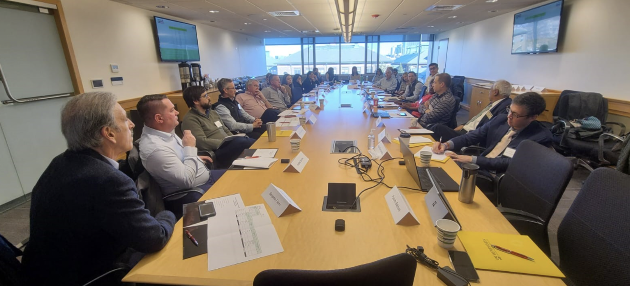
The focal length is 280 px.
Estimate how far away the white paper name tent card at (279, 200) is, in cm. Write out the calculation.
Edges: (269, 184), (295, 212)
True span ≈ 19.2 cm
Span in pixels = √((295 - 269)² + (212 - 184)²) = 38 px
Distance from the camera = focal length × true span / span in pixels = 280 × 19.2 / 38 = 141.5 cm
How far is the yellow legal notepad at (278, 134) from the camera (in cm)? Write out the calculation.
Edges: (262, 133), (292, 133)
True span ≈ 30.6 cm
Span in pixels = 292 - 262 = 30 px
Distance from the camera = focal length × true span / span in pixels = 280 × 30.6 / 30 = 285.6 cm
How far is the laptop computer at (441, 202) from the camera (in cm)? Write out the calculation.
Edges: (427, 168), (459, 226)
True span ≈ 29.1 cm
Span in pixels = √((459 - 427)² + (226 - 168)²) = 66 px
Distance from the camera = focal length × true span / span in pixels = 280 × 29.1 / 66 = 123.5 cm
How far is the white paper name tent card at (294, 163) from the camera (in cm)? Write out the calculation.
Edges: (301, 151), (286, 172)
True span ≈ 17.9 cm
Span in pixels = √((301 - 286)² + (172 - 151)²) = 26 px
Distance from the camera = focal length × true span / span in pixels = 280 × 17.9 / 26 = 192.8 cm
